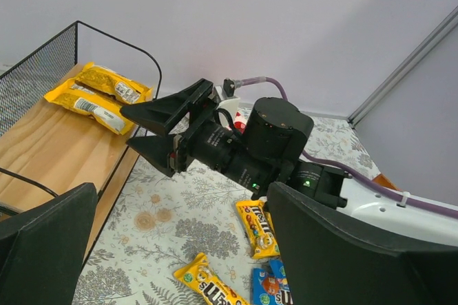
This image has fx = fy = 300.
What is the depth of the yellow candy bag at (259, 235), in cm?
60.5
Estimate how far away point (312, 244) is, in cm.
9.8
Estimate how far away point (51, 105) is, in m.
0.451
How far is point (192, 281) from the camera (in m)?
0.491
